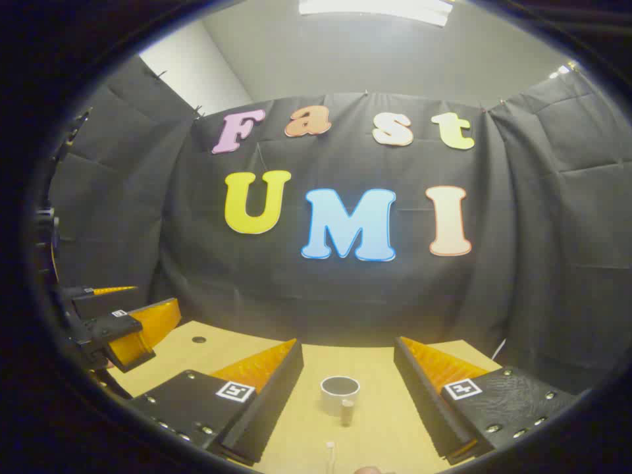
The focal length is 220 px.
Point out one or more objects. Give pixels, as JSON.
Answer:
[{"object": "white cup", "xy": [340, 394]}, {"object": "toothbrush", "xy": [332, 454]}]

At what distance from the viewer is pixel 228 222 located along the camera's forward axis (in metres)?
0.889

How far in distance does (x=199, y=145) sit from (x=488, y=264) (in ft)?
5.204

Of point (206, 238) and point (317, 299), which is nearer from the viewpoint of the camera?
point (317, 299)

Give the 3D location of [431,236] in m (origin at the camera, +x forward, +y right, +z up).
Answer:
(0.708, 0.428, 0.003)

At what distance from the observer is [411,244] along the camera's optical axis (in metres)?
0.720

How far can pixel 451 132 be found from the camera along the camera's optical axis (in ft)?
2.530

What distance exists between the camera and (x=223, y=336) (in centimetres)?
64.0

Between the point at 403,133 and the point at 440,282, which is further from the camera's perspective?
the point at 403,133

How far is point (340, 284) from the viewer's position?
754 millimetres

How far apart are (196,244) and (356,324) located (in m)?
0.802

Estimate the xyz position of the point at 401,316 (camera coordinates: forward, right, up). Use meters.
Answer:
(0.683, 0.307, -0.336)

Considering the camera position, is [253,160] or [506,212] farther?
[253,160]

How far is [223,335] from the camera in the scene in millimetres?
652

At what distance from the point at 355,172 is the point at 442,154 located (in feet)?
1.373

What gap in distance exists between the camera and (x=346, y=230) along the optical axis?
0.783 metres

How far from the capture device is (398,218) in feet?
2.458

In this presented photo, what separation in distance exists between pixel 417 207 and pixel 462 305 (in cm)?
47.5
